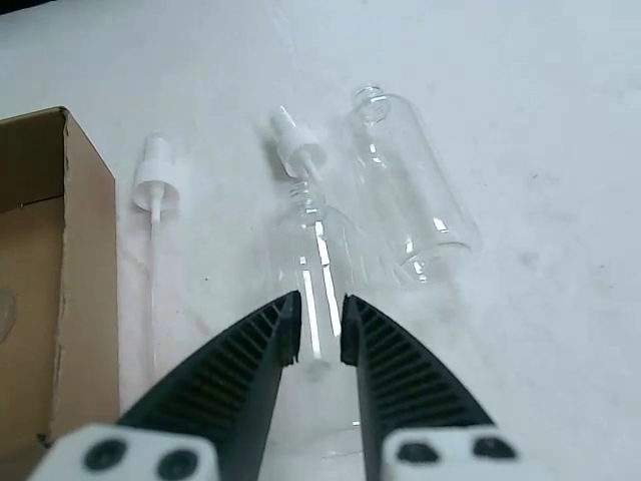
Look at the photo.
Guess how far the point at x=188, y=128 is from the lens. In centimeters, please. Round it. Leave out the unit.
28
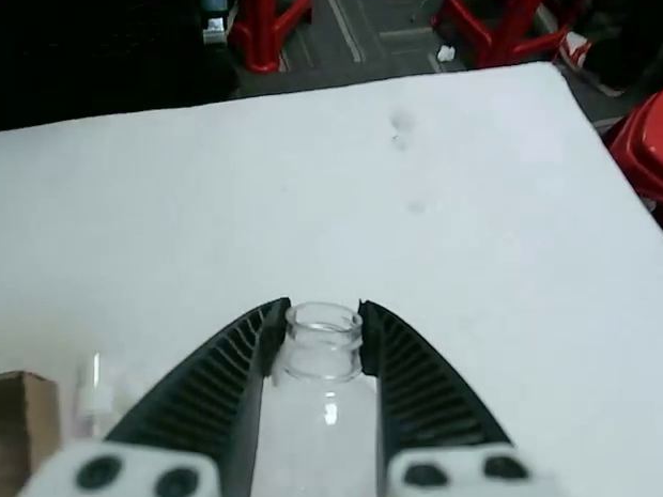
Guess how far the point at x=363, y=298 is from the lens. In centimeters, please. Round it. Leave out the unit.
38
